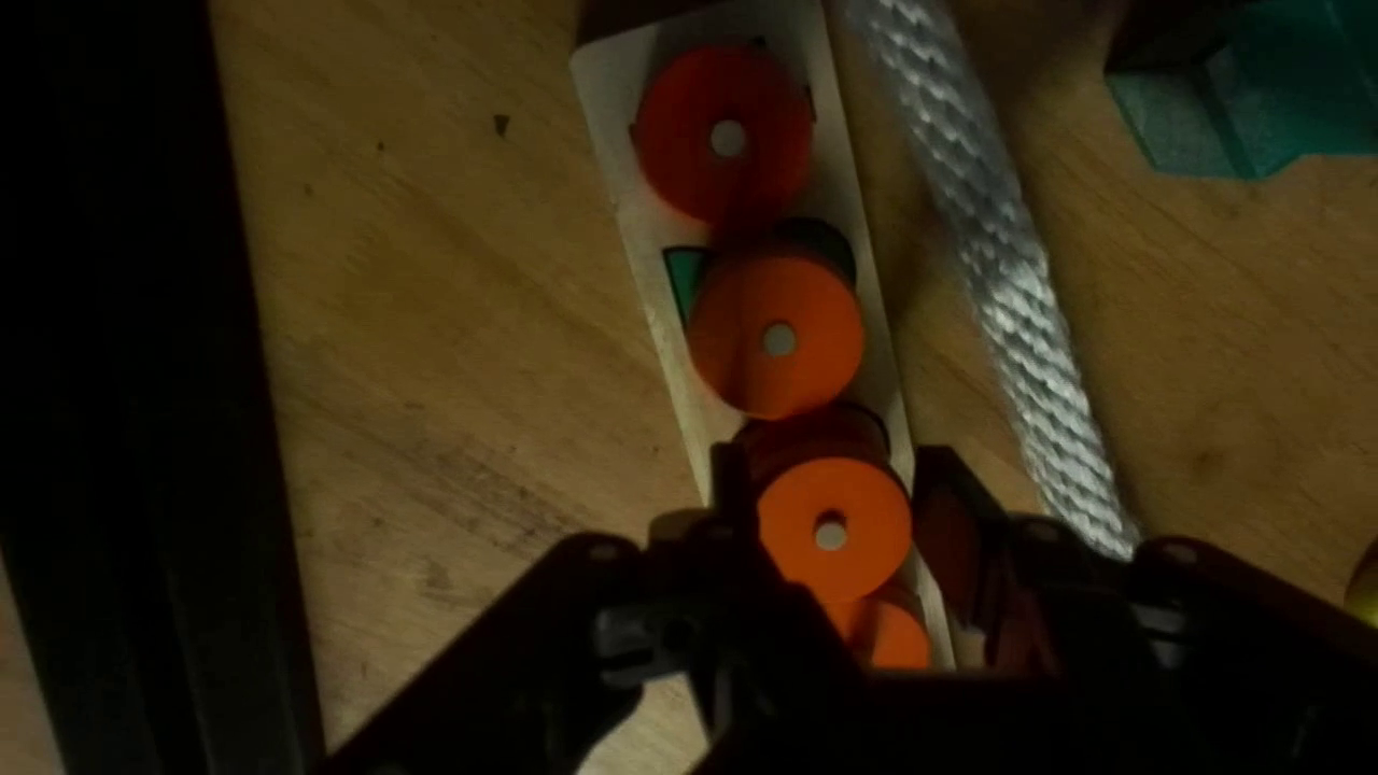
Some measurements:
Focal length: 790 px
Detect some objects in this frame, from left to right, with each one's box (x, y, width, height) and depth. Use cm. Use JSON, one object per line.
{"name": "black bar", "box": [0, 0, 323, 775], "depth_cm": 19.6}
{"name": "wooden peg board", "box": [571, 0, 381, 666], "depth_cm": 16.8}
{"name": "teal plastic part", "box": [662, 246, 51, 80], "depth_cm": 17.6}
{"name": "white braided rope", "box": [848, 0, 294, 559], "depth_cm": 16.9}
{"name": "teal plastic part", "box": [1106, 0, 272, 179], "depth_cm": 14.4}

